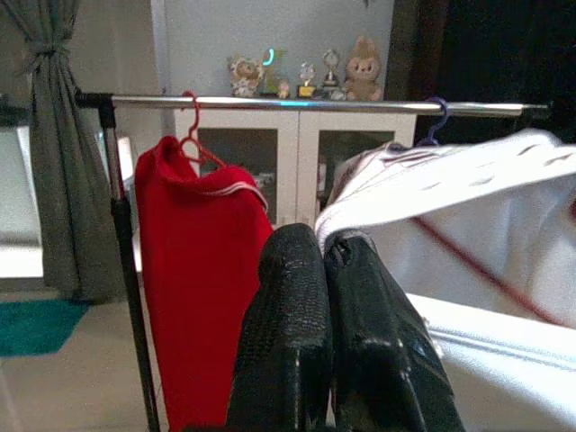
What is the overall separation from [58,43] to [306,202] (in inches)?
34.89

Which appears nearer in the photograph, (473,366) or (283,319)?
(283,319)

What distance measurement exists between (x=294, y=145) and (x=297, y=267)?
3.271 ft

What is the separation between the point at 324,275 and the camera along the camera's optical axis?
0.238 feet

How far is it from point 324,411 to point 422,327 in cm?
2.3

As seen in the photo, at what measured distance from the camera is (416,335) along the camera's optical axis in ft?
0.206

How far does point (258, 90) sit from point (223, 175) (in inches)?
35.09

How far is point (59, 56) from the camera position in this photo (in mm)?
1093

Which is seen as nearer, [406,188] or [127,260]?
[406,188]

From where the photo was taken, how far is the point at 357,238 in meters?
0.084

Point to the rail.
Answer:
(297, 103)

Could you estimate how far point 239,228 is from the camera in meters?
0.526

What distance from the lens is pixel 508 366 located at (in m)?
0.085

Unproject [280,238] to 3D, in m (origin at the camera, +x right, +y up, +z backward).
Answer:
(-0.003, -0.005, -0.082)

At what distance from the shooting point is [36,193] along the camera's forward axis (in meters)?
1.173

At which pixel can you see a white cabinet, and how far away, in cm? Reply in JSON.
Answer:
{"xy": [297, 162], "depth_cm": 106.2}

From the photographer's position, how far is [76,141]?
1168mm

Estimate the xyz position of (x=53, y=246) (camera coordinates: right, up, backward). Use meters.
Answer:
(-0.804, -0.101, -1.219)

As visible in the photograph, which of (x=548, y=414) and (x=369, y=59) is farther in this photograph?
(x=369, y=59)
